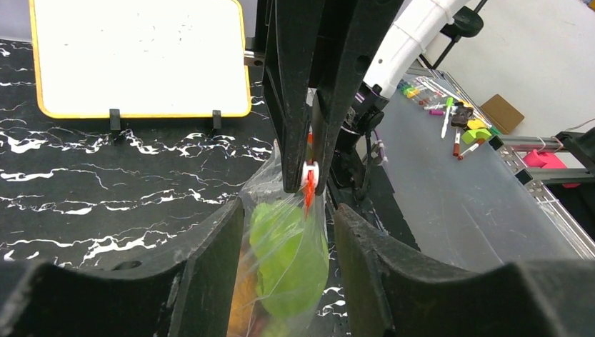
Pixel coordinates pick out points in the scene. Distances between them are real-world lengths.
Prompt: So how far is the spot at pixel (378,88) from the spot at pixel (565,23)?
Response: A string stretched from the spot at pixel (378,88) to the spot at pixel (565,23) would measure 2244mm.

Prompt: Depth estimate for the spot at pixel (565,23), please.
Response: The range from the camera to the spot at pixel (565,23) is 1915mm.

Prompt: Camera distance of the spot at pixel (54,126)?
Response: The spot at pixel (54,126) lies at roughly 429mm from the camera.

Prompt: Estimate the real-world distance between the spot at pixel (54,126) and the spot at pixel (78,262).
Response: A straight line from the spot at pixel (54,126) to the spot at pixel (78,262) would be 217mm long.

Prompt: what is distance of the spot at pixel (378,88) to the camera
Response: Measured from the camera, the spot at pixel (378,88) is 459mm away.

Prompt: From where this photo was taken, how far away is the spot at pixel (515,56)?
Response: The camera sees the spot at pixel (515,56) at a depth of 2149mm.

